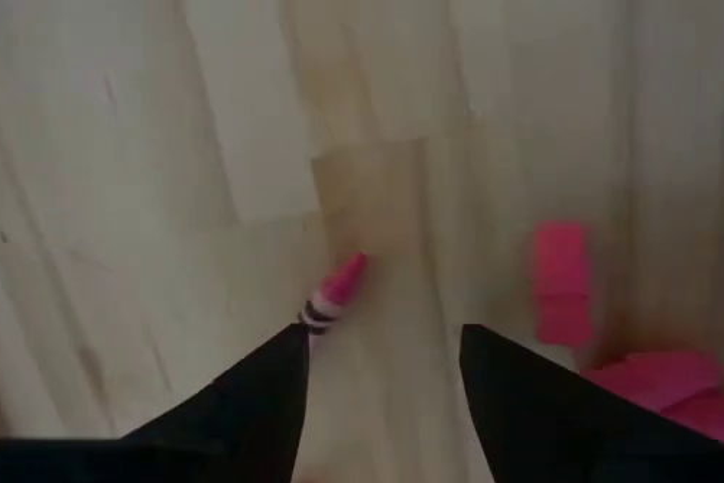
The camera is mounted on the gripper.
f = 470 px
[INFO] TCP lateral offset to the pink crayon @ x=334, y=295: Left 1.4 centimeters.
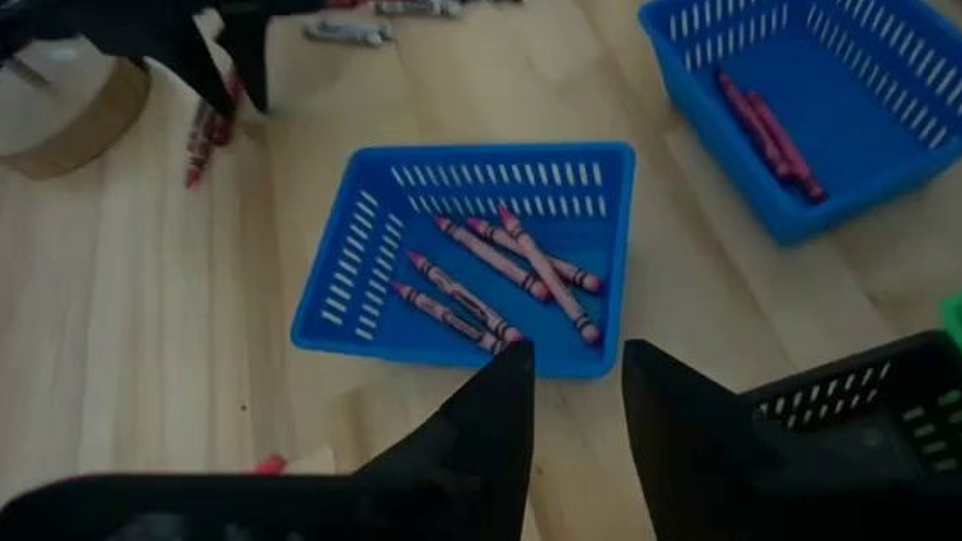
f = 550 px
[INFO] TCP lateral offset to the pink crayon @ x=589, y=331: Right 1.5 centimeters.
